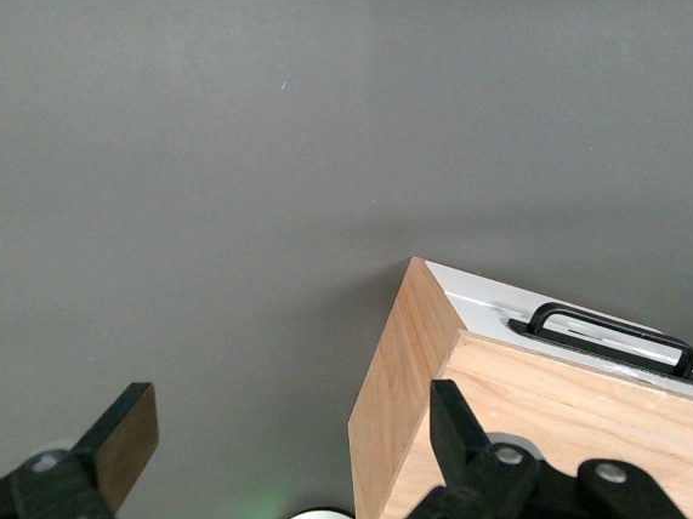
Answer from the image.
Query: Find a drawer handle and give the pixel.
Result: <619, 325>
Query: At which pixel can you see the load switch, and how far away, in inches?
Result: no load switch in view
